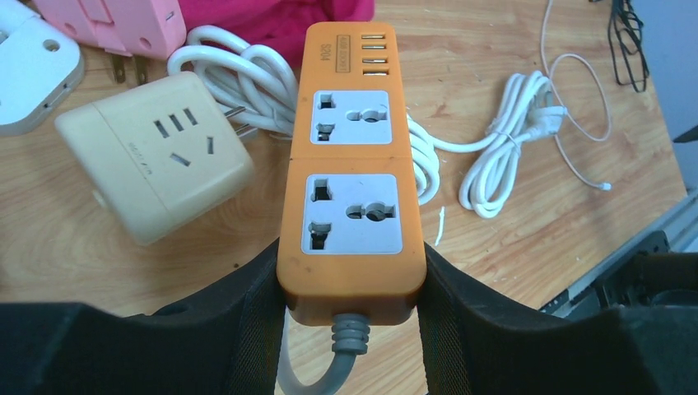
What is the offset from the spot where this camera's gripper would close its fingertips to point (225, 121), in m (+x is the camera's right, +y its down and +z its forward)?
(-0.059, -0.055, 0.012)

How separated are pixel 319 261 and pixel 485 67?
31.6cm

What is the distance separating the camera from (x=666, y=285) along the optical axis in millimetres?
397

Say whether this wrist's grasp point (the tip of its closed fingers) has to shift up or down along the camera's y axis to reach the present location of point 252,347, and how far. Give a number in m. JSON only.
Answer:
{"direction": "down", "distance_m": 0.020}

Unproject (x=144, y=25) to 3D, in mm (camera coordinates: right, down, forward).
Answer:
(-98, -82, 163)

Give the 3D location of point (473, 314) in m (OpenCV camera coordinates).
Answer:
(0.024, 0.023, 0.073)

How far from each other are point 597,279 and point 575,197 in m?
0.10

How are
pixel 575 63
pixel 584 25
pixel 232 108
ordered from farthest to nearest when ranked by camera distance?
pixel 584 25 > pixel 575 63 > pixel 232 108

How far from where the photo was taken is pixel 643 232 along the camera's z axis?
1.570 ft

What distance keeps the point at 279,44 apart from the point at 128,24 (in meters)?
0.08

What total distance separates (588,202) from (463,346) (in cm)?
42.0

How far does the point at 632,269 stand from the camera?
42.2cm

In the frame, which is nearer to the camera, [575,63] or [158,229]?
[158,229]

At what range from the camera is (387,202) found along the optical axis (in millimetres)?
125

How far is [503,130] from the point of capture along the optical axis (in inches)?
12.52

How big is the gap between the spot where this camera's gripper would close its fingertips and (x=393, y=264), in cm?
3.9

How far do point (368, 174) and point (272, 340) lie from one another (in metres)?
0.07

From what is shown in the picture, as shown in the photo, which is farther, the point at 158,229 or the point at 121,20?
the point at 121,20

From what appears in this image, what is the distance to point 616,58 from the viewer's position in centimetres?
51.7

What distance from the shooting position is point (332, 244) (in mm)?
116

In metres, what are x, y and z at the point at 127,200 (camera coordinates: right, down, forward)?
(-0.087, 0.000, 0.134)

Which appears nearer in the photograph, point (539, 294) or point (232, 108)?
point (232, 108)

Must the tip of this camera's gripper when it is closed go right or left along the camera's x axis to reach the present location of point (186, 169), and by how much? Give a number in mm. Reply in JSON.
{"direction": "left", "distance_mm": 69}

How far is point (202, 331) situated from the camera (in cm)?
6.4

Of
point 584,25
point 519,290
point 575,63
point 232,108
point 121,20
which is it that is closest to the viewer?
point 121,20

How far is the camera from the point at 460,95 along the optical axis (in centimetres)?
32.6

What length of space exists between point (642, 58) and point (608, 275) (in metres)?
0.39
